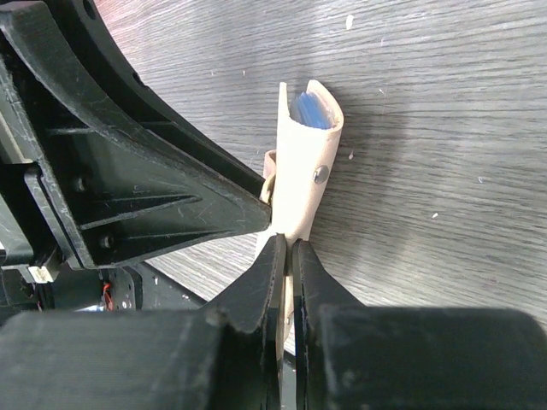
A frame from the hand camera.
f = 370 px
What distance separates point (66,135) from the camera? Measure in cm. Round it.
Answer: Roughly 14 cm
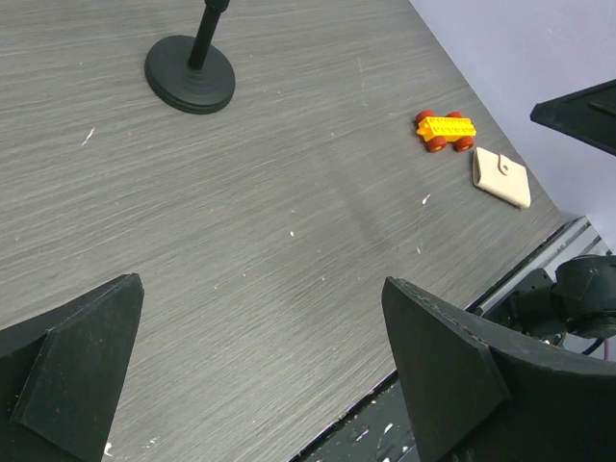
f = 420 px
What distance separates point (92,243) from the camera? Measure in cm. Round it.
Answer: Roughly 37 cm
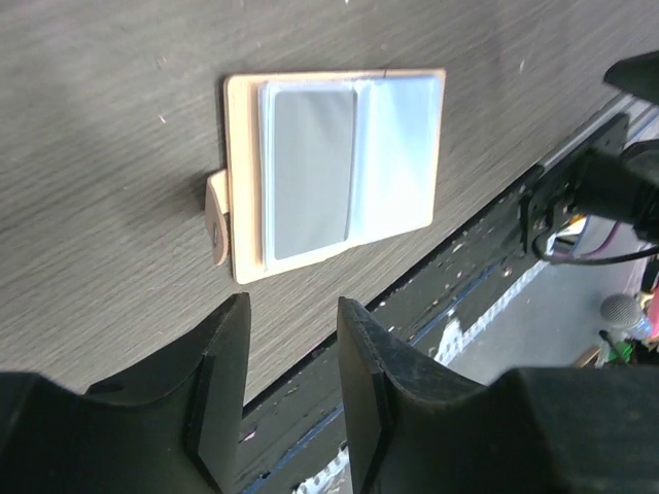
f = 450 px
What distance separates point (612,200) from the camera? Measure in cm. Round it.
Answer: Roughly 43 cm
